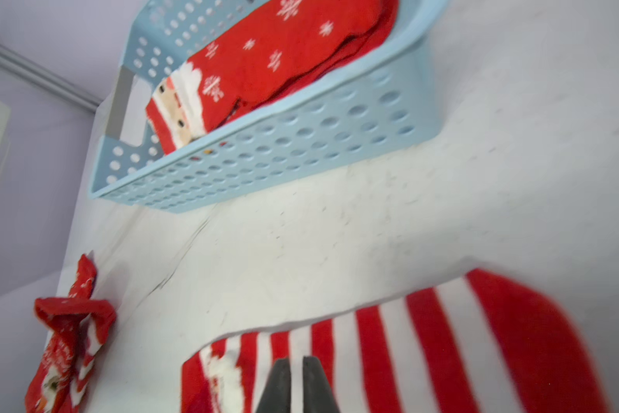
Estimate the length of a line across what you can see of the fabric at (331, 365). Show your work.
Physical size ≈ 24.7 cm
Endpoints: (183, 365), (591, 365)
Apparent size = 591 - 183 = 408 px
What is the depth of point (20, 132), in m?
0.537
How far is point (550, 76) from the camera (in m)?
0.129
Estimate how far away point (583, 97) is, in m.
0.120
